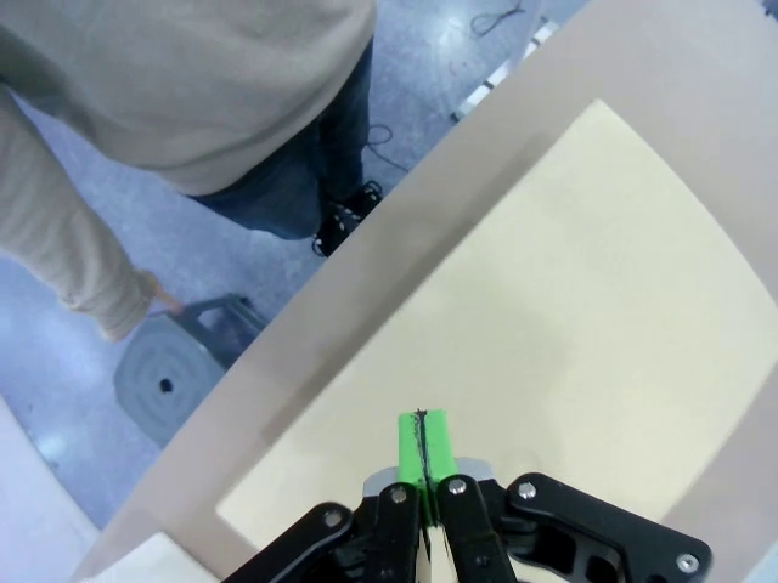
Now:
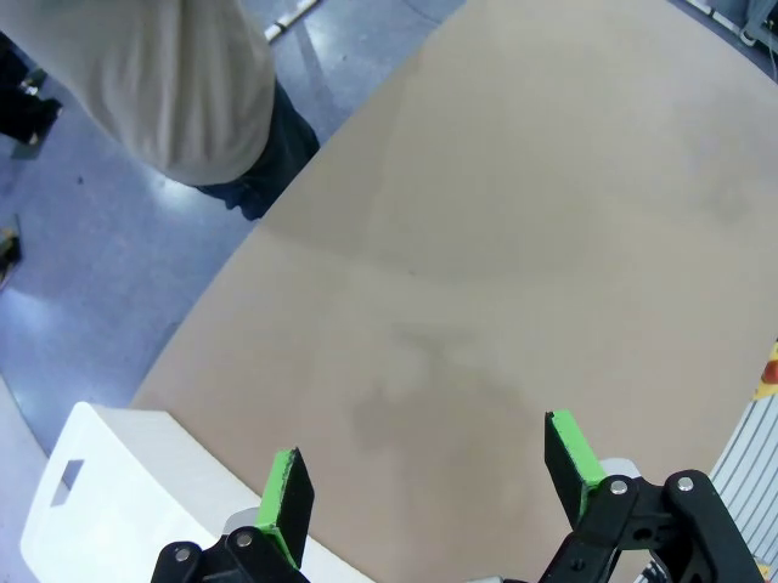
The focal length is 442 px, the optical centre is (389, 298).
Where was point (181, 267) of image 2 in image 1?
[158, 222]
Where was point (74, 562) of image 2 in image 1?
out of view
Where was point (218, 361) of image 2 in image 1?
[223, 492]
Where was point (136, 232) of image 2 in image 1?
[110, 177]
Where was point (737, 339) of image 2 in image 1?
out of view
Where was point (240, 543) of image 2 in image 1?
on the gripper
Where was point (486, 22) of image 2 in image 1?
[616, 43]
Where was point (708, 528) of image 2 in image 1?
on the gripper
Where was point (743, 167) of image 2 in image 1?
out of view
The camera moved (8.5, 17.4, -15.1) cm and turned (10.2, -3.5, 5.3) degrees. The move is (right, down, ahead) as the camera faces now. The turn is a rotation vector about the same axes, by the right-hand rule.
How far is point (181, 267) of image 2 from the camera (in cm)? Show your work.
Same point in image 1: (158, 222)
Lens distortion: too large to triangulate
Depth ≈ 156.9 cm
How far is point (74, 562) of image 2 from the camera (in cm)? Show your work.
Same point in image 1: out of view, so can't triangulate
Depth ≈ 35.2 cm
